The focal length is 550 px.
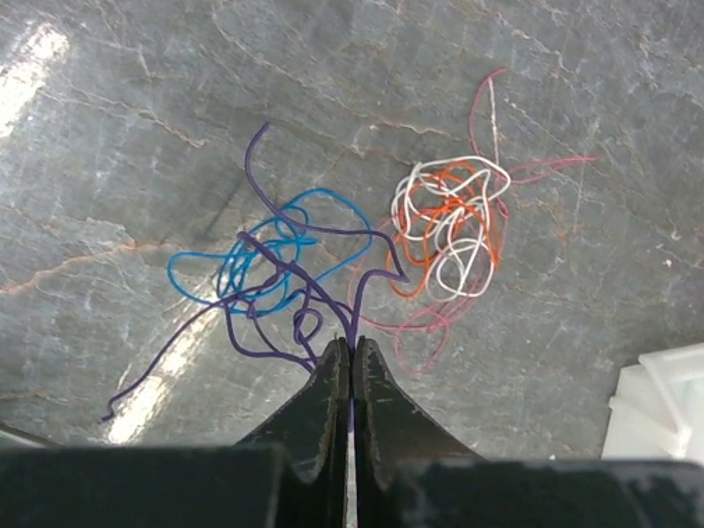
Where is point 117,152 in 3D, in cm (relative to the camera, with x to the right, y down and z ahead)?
(-11.9, -5.6, 28.0)

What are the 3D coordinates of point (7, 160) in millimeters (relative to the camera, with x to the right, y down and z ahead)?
(-164, -49, 262)

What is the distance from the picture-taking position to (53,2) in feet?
0.826

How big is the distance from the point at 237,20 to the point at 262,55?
0.067 ft

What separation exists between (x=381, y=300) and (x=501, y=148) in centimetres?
13.0

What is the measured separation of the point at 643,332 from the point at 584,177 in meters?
0.175

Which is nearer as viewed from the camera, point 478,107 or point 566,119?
point 478,107

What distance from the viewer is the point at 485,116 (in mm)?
357

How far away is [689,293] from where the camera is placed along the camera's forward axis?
0.497m

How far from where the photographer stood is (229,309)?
1.073 feet

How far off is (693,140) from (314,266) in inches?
13.13

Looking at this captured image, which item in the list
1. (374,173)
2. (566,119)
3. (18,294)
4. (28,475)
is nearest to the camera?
(28,475)

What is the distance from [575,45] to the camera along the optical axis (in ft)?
1.209

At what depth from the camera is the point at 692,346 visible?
47.8cm

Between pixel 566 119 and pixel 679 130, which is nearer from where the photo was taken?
pixel 566 119

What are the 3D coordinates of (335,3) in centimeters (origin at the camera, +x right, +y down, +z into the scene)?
(-0.9, -14.1, 30.0)

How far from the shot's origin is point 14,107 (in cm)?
25.7

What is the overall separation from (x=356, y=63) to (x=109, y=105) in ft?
0.439

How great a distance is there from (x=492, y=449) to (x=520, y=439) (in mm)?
30

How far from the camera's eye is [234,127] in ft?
0.979

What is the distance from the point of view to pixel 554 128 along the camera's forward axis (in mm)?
382

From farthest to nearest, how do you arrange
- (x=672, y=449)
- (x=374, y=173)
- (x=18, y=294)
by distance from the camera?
(x=672, y=449)
(x=374, y=173)
(x=18, y=294)

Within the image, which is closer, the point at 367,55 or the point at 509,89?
the point at 367,55
